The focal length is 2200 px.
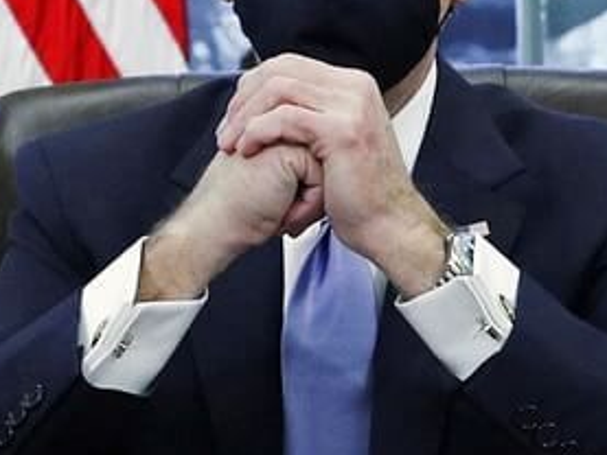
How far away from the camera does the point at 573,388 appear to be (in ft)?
5.30

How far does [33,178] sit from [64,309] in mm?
298

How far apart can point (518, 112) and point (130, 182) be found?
0.36 metres

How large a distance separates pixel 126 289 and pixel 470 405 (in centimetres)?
29

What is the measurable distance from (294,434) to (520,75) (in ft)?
2.14

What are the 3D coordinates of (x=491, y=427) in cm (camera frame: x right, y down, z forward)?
(15, 16, 173)

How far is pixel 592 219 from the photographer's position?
1.89 metres

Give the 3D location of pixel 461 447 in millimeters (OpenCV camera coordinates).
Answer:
(128, 178, 1777)

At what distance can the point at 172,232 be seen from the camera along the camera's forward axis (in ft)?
5.62

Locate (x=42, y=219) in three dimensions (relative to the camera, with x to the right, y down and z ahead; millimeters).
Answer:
(-230, -7, 1954)

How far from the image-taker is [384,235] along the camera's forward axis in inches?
65.8

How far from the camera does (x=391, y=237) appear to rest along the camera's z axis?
167cm

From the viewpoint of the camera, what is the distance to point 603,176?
1.93m

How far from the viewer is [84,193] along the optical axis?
1.95 meters

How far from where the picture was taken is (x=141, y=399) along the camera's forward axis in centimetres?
175

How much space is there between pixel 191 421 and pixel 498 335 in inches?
12.1

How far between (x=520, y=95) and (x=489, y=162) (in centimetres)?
36

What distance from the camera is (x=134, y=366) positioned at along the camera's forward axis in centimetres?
167
